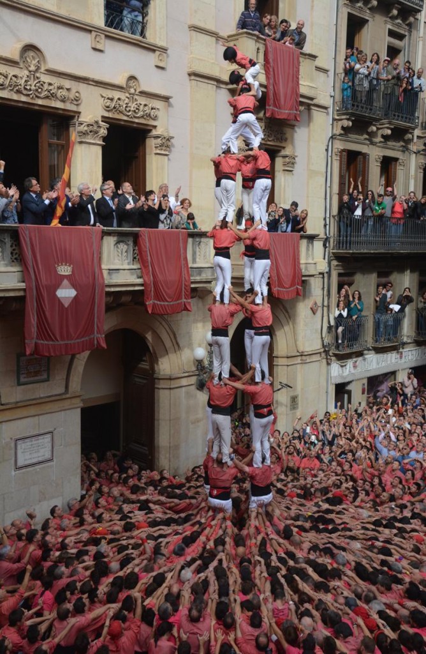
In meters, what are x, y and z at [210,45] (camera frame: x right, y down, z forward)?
(-0.07, -7.28, 18.42)

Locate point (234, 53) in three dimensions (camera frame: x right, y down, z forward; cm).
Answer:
(38, -490, 1277)

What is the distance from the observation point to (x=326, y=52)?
2225 centimetres

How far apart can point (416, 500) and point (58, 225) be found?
9298 mm

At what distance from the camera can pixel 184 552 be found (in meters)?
11.9

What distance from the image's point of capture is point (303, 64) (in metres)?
21.2

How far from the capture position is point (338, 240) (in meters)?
22.8

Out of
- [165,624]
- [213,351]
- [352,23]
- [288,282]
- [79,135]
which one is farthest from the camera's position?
[352,23]

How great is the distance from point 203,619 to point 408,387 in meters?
16.9

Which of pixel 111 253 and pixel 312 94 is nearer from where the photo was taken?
pixel 111 253

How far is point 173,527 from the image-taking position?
1299cm

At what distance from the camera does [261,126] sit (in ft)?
66.7

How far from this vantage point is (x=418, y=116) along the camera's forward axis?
2670cm

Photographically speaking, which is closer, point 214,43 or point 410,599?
point 410,599

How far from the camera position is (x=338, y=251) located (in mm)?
22594

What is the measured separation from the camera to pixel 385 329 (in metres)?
24.5

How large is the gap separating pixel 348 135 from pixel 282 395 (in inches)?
349

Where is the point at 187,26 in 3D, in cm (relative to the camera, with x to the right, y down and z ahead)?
(-64, -760, 1802)

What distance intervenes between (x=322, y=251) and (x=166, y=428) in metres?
8.37

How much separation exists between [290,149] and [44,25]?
8.72 meters

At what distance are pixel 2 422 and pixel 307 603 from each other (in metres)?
6.88

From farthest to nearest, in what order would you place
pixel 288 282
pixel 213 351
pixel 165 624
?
pixel 288 282 → pixel 213 351 → pixel 165 624

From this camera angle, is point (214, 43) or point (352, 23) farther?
point (352, 23)
